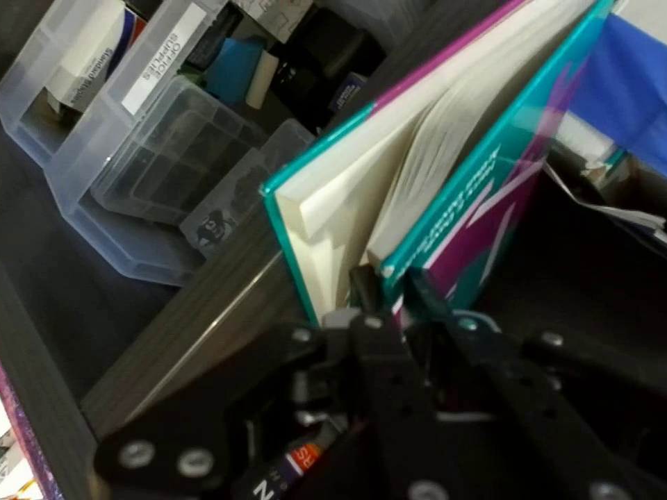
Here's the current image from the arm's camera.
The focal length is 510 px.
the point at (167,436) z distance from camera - 9 cm.
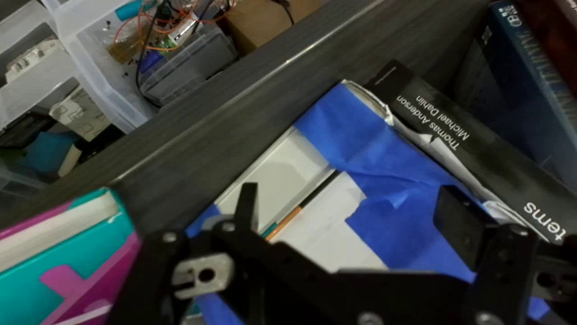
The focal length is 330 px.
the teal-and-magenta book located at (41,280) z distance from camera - 16 cm.
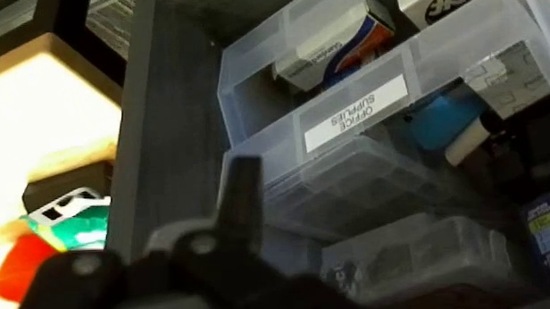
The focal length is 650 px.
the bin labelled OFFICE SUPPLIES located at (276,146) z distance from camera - 49 cm.
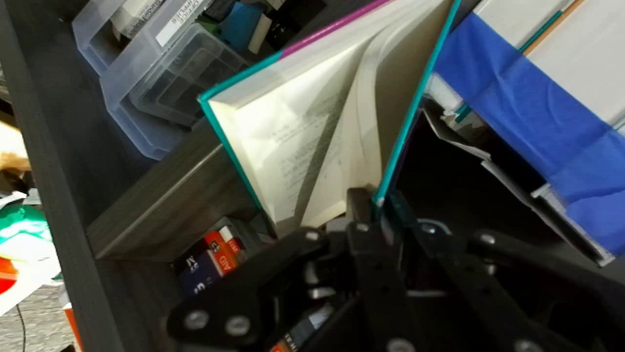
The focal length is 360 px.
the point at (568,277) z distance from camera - 10 cm.
